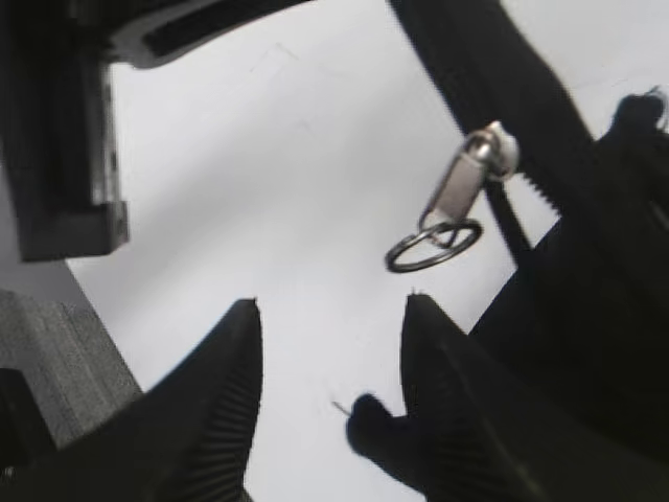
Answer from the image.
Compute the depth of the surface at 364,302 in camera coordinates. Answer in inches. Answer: 12.8 in
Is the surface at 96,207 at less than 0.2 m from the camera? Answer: yes
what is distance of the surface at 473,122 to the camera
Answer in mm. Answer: 101 mm
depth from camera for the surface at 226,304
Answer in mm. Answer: 358 mm
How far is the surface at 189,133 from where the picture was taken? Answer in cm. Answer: 41.1 cm
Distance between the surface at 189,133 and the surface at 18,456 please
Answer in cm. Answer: 25.9 cm
